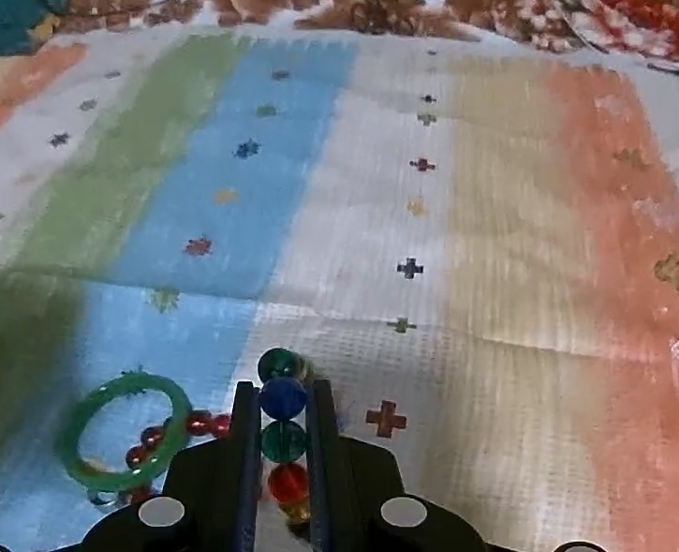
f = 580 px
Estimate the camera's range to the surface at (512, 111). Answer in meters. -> 0.504 m
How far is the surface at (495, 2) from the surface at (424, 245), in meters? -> 0.468 m
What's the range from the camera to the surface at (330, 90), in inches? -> 20.8 in
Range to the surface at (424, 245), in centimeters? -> 37.6 cm
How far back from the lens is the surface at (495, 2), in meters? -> 0.669 m
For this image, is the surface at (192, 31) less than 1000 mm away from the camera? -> yes
